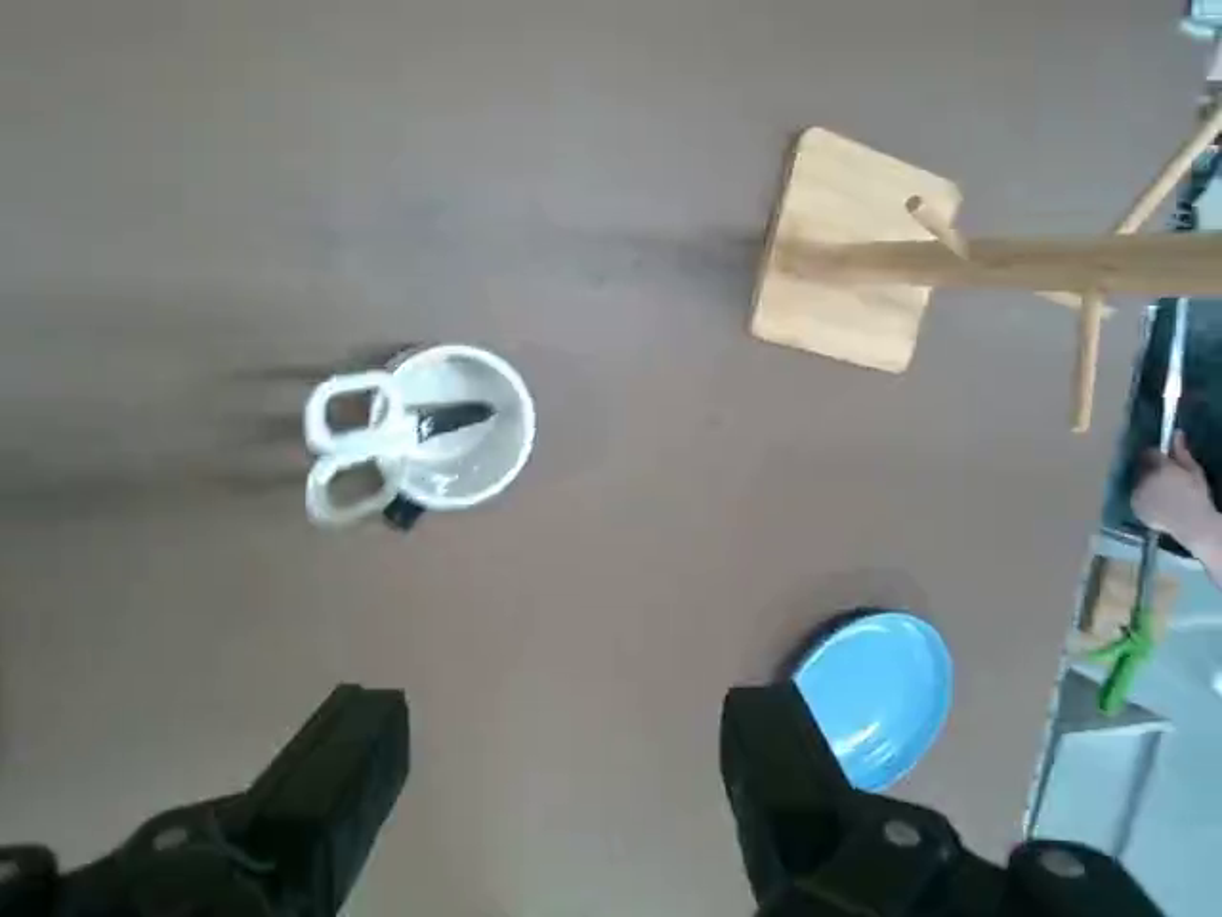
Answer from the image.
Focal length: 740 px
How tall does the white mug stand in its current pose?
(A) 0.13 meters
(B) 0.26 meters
(A)
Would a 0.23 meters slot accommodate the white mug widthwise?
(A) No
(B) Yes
(B)
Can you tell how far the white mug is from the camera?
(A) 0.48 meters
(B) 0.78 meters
(A)
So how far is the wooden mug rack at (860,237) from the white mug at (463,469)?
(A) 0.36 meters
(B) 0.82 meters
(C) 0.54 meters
(A)
